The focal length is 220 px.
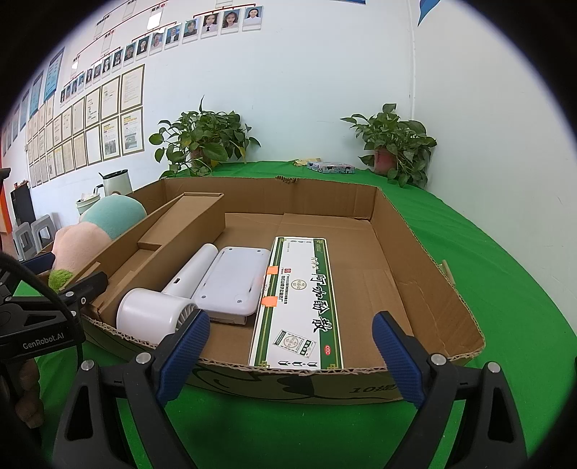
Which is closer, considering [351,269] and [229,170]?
[351,269]

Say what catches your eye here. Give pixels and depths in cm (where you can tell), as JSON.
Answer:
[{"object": "white hair dryer", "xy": [158, 310], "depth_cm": 13.2}, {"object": "cardboard insert", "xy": [173, 231]}, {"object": "white-and-green medicine box", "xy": [299, 307], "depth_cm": 16.8}, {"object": "shallow cardboard box", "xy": [428, 284], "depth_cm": 17.8}]

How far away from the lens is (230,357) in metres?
0.16

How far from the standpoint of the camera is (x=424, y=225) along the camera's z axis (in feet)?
1.53

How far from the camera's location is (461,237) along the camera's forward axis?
0.42m

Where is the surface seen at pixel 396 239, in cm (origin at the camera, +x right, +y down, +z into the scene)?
(14.6, -1.2, 27.6)

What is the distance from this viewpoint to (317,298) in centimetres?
17.7

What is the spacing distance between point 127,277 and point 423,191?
3.401 ft

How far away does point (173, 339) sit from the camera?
7.6 centimetres

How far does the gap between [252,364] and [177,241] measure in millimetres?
156

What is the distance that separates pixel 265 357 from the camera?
12.9 centimetres

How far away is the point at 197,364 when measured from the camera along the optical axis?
9.6 centimetres

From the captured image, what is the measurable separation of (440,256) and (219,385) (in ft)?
1.31

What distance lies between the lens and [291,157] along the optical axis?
1167 mm

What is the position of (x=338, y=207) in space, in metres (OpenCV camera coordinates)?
(0.095, -0.080, 0.422)

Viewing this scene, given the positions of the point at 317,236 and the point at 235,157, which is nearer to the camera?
the point at 317,236

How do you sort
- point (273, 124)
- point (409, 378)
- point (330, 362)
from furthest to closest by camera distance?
point (273, 124), point (330, 362), point (409, 378)

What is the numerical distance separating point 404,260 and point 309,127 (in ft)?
3.51
